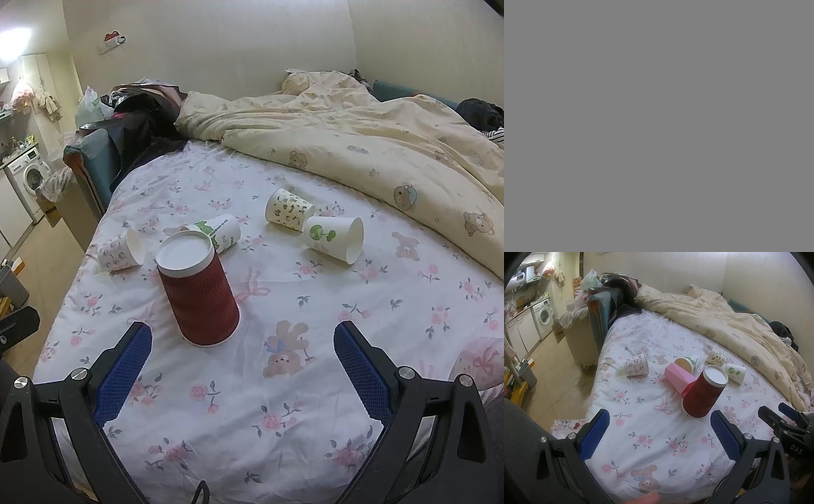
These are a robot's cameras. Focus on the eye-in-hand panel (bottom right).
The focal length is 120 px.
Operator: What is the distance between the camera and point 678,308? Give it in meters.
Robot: 0.727 m or so.
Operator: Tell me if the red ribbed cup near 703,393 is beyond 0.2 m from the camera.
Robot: yes
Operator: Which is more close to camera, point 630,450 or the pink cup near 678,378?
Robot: Point 630,450 is closer.
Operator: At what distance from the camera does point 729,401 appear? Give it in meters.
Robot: 0.339 m or so.
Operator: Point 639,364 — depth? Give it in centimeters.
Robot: Approximately 34.4 cm.
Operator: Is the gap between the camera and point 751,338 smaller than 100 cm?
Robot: yes
